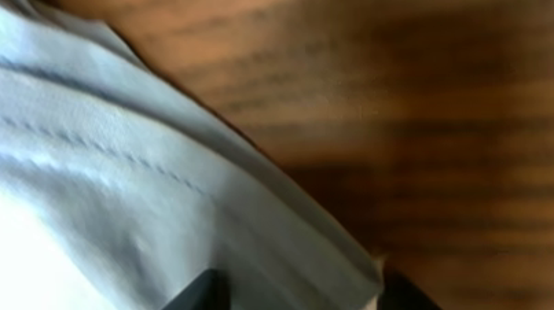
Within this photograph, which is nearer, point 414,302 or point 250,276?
point 414,302

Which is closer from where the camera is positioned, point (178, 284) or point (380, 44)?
point (380, 44)

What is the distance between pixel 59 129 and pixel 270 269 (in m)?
0.05

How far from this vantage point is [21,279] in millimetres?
122

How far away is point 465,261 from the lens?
91mm

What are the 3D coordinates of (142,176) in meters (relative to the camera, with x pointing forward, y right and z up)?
(0.097, -0.029, -0.004)

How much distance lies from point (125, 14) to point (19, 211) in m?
0.05

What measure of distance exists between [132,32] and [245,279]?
5.8 centimetres

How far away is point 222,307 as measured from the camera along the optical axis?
3.71 inches

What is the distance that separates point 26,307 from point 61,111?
6.3 cm

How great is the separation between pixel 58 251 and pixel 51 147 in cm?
2.8

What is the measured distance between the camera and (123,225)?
0.335 ft

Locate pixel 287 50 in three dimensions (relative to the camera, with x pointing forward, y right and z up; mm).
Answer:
(87, 2, 21)

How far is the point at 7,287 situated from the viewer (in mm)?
125

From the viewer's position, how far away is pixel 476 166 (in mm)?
84

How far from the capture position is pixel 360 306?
0.313 feet

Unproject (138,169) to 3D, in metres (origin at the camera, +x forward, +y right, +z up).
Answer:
(0.097, -0.029, -0.003)

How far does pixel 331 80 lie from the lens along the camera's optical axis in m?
0.09

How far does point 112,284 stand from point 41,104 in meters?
0.04

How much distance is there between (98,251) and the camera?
10.4cm

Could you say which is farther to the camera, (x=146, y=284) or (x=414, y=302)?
(x=146, y=284)
